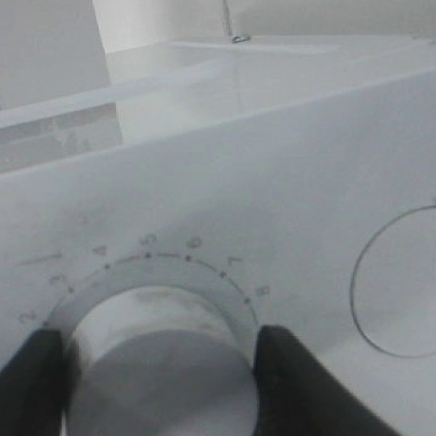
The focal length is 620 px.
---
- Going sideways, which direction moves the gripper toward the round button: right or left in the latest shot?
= right
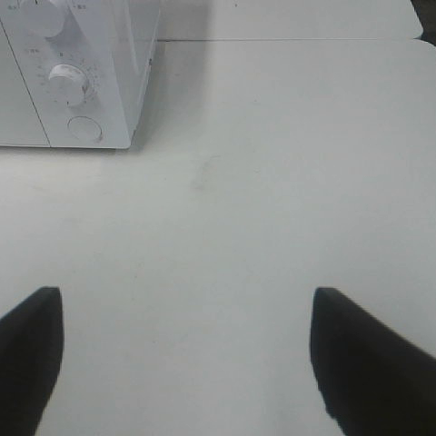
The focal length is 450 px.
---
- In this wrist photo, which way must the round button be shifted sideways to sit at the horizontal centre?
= right
